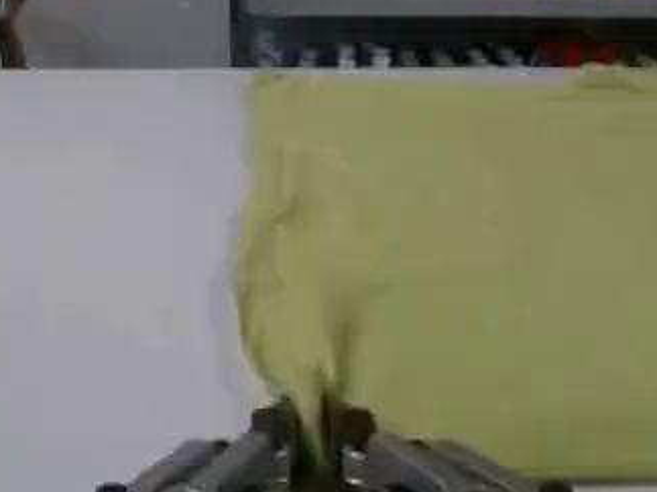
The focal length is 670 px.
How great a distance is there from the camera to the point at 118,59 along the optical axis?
6.070ft

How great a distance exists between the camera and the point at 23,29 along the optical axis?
69.72 inches

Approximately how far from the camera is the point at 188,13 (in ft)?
5.899

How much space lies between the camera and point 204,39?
1.842 metres

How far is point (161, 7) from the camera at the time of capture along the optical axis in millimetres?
1783

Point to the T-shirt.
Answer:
(599, 265)

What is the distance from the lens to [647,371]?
0.234 meters

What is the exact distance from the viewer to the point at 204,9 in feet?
5.891
